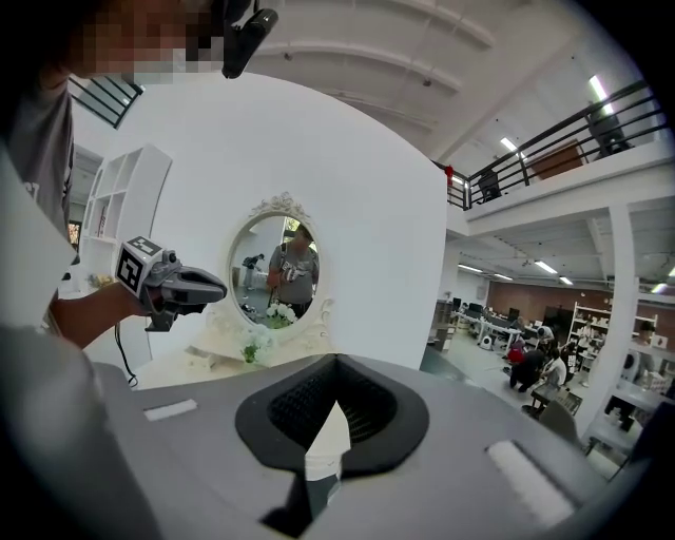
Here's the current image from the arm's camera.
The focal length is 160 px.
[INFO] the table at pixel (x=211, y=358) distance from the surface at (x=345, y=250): 81.2 centimetres
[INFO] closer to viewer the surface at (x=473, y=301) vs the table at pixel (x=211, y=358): the table at pixel (x=211, y=358)
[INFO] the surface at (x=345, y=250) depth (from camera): 75.9 centimetres
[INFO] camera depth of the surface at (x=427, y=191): 82.3 centimetres
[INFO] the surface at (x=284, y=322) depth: 77.7 centimetres
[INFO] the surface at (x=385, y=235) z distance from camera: 78.6 centimetres
